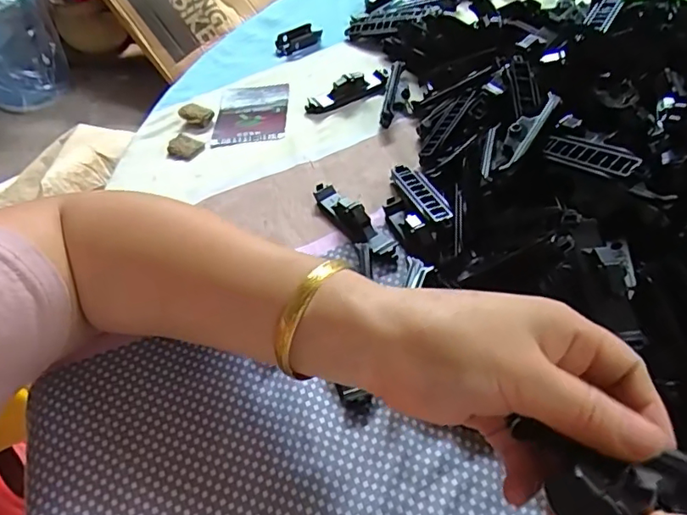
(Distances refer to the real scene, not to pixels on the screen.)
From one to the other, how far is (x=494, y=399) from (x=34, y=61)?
232.1 centimetres

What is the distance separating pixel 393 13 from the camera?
1.767 feet

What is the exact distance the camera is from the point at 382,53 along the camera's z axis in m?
0.516

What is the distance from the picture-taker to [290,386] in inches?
11.60

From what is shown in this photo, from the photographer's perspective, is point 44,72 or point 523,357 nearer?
point 523,357

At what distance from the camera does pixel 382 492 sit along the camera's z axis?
0.845 ft

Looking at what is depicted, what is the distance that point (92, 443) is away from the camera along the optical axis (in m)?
0.280

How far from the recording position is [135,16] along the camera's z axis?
1951mm

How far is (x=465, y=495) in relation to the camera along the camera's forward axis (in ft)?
0.846

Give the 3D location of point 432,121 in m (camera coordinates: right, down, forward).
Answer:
(0.070, -0.108, 0.427)

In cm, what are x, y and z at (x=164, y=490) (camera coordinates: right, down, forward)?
(-8.8, 11.5, 26.5)

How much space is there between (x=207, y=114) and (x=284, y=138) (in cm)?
8.0

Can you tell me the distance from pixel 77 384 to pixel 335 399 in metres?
0.146

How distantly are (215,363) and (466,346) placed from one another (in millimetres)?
170

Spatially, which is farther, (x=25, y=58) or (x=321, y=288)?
(x=25, y=58)

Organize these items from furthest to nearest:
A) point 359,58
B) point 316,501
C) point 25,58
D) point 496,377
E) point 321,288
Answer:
point 25,58 > point 359,58 > point 316,501 > point 321,288 > point 496,377

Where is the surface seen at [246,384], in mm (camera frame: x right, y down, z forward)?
(-54, 71, 301)

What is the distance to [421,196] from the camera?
37.2 centimetres

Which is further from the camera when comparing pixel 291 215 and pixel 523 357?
pixel 291 215

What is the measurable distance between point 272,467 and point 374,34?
0.423 meters

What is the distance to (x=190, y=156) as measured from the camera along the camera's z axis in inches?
16.98

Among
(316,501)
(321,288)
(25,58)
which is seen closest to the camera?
(321,288)
